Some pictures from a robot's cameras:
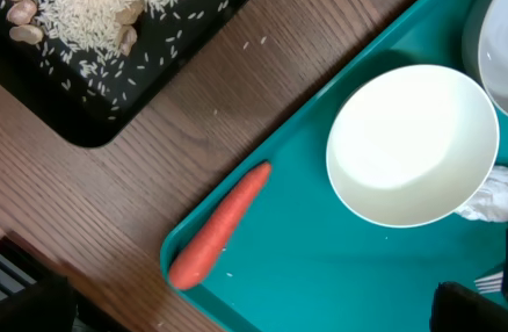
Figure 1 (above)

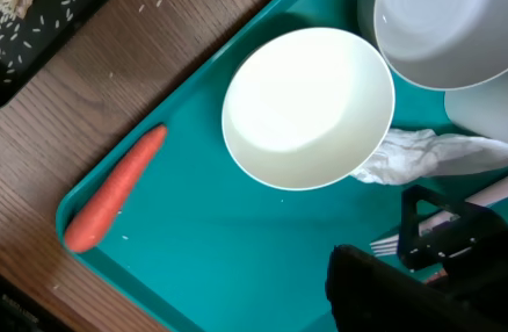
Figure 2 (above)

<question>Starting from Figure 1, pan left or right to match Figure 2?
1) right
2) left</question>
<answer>1</answer>
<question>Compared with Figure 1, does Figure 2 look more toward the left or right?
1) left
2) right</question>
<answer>2</answer>
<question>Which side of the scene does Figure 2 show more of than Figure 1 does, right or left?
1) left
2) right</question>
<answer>2</answer>
